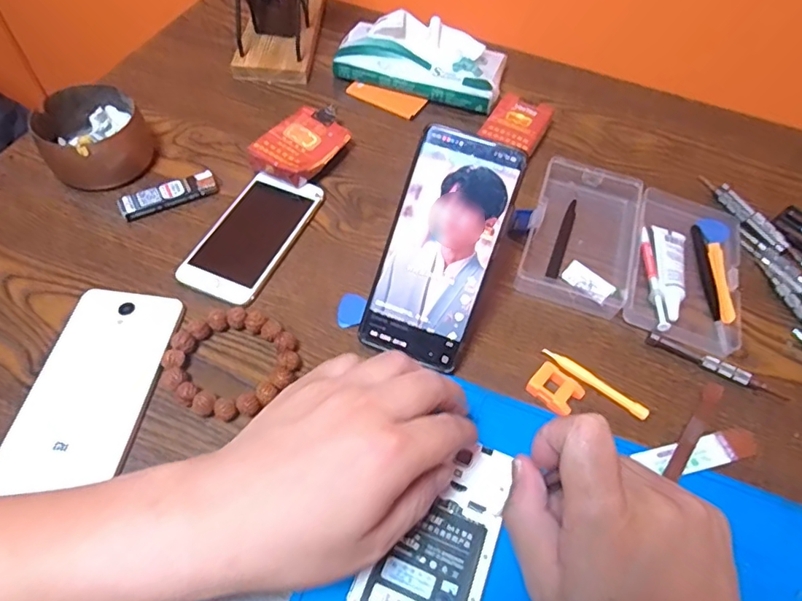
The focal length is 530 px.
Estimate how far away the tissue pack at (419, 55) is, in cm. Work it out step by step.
Opposite edges: (344, 37), (502, 76)
True span across the view ≈ 17.3 cm
Span in the image = √((502 − 344)² + (76 − 37)²) = 163 px
Depth = focal length × true span / span in the image = 530 × 17.3 / 163 = 56.3 cm
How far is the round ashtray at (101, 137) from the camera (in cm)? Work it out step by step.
Opposite edges: (32, 137), (155, 137)
True span across the view ≈ 10.9 cm
Span in the image = 155 − 32 = 123 px
Depth = focal length × true span / span in the image = 530 × 10.9 / 123 = 47.0 cm
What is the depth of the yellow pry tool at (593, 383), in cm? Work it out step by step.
Opposite edges: (543, 348), (647, 416)
True span across the view ≈ 9.0 cm
Span in the image = √((647 − 543)² + (416 − 348)²) = 124 px
Depth = focal length × true span / span in the image = 530 × 9.0 / 124 = 38.5 cm
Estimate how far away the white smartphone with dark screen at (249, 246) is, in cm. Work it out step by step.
Opposite edges: (288, 182), (207, 295)
True span across the view ≈ 11.6 cm
Span in the image = √((288 − 207)² + (295 − 182)²) = 139 px
Depth = focal length × true span / span in the image = 530 × 11.6 / 139 = 44.2 cm
